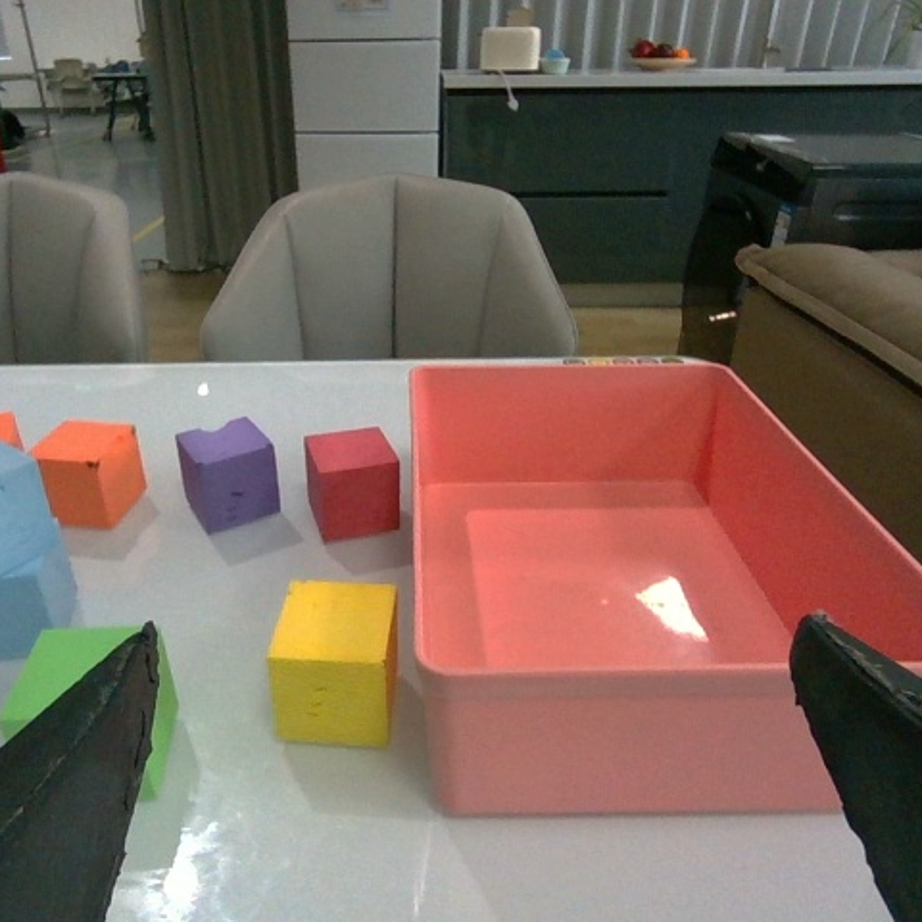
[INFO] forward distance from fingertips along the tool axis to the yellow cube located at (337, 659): 0.20 m.
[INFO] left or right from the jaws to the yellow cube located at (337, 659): Left.
